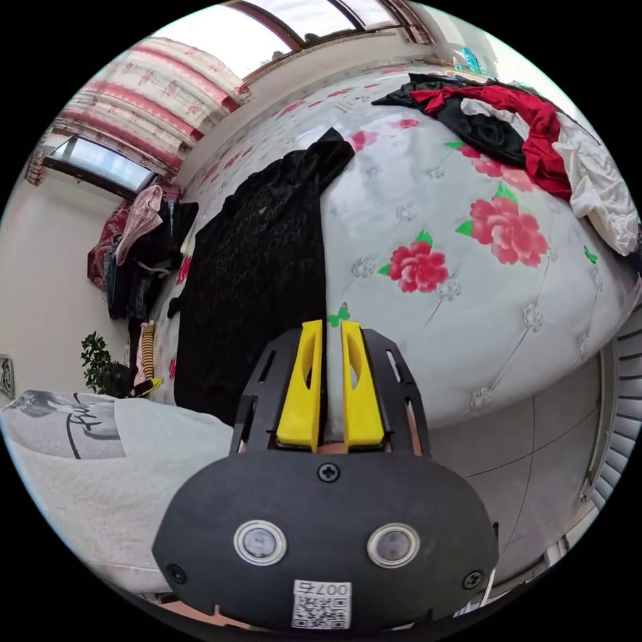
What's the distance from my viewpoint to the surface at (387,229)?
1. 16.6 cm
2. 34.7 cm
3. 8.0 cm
2.
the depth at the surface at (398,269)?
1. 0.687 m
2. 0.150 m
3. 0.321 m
3.
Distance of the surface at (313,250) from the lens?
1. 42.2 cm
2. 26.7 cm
1.
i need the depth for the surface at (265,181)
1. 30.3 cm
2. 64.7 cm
2.
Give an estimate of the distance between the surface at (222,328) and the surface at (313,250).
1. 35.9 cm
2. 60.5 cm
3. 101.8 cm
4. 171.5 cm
1.
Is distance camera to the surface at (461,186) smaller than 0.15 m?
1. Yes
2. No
2.
